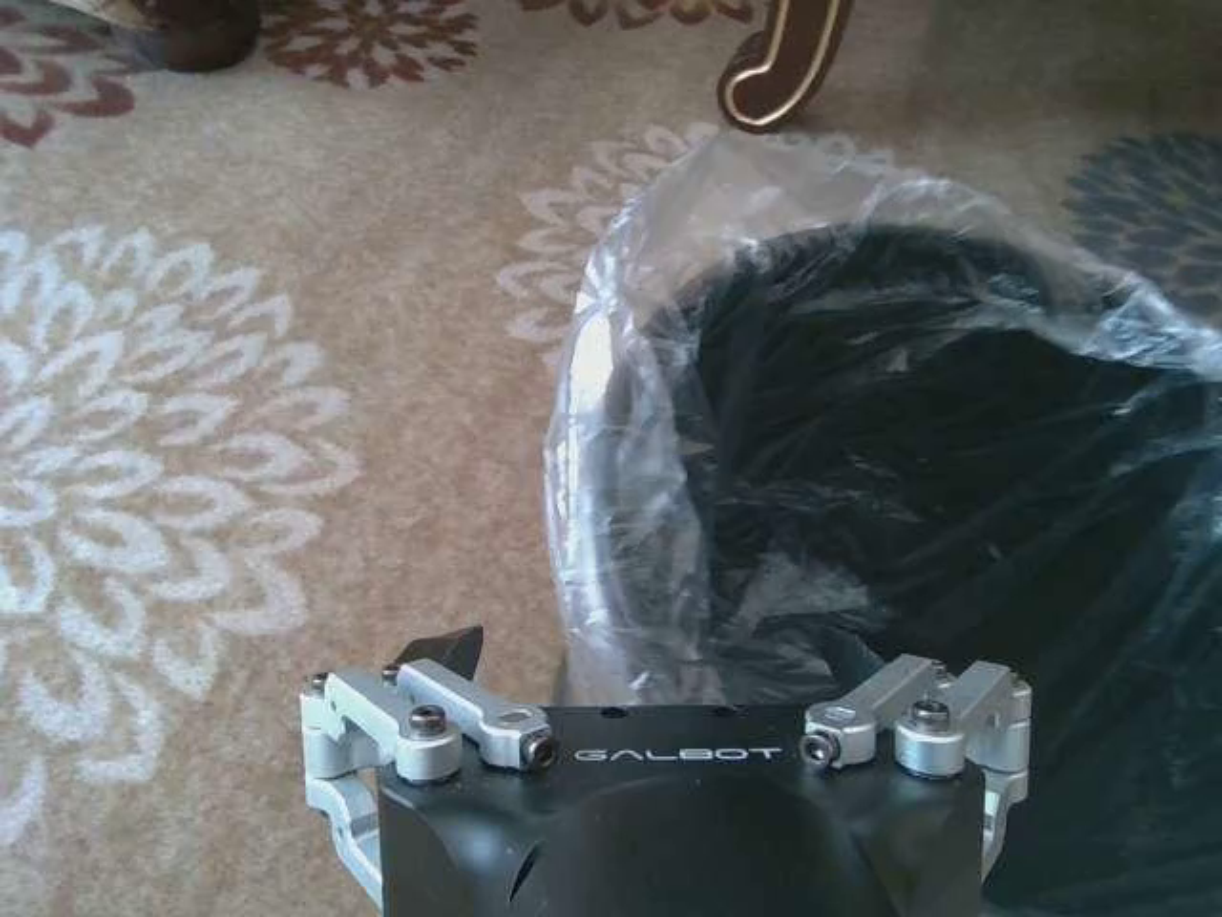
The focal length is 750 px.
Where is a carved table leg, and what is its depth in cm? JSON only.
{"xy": [778, 67], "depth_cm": 66.3}
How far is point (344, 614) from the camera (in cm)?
42.8
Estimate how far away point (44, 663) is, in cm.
39.8
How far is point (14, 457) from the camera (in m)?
0.459
